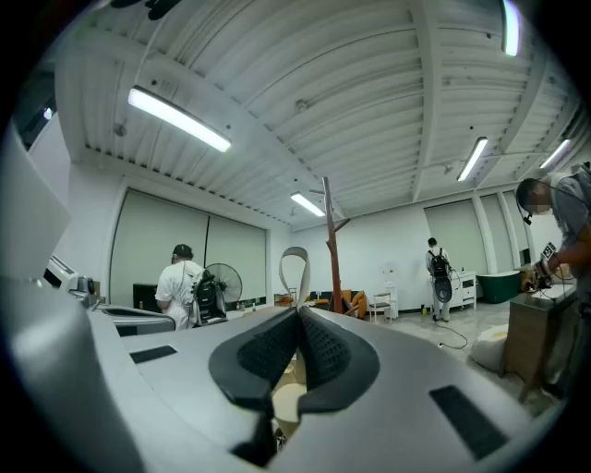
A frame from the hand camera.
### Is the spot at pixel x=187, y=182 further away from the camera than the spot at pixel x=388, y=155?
Yes.

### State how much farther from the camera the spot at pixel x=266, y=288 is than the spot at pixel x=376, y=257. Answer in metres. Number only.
1.03

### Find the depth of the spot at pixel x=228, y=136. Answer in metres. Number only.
1.93

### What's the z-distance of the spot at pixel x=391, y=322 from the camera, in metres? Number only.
3.00

